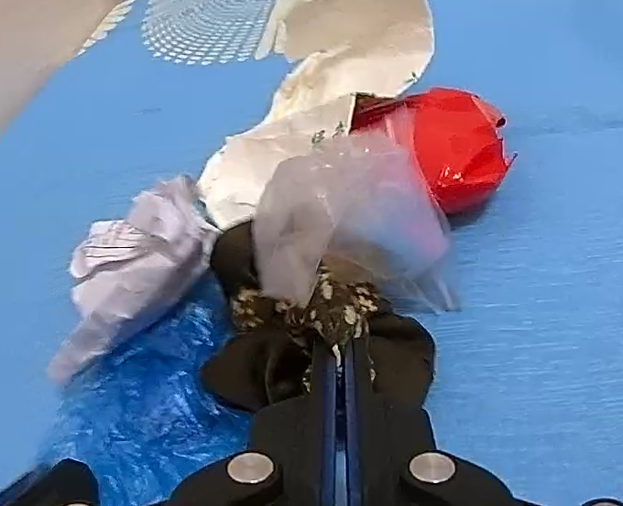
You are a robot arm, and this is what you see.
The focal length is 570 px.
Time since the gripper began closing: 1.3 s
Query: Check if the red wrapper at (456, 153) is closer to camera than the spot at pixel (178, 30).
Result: yes
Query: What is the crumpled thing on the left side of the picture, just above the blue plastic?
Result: A crumpled piece of whitish paper
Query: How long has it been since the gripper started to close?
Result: It has been 1.3 s since the gripper began closing.
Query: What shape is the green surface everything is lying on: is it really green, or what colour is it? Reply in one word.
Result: Blue
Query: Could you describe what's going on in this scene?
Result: A black two-fingered gripper is reaching into a loose pile of crumpled scraps on a flat surface. The pile includes dark patterned fabric, pale papery pieces, clear and blue plastic, and a shiny red item. Something with a white dotted or mesh pattern is partly visible at the top.
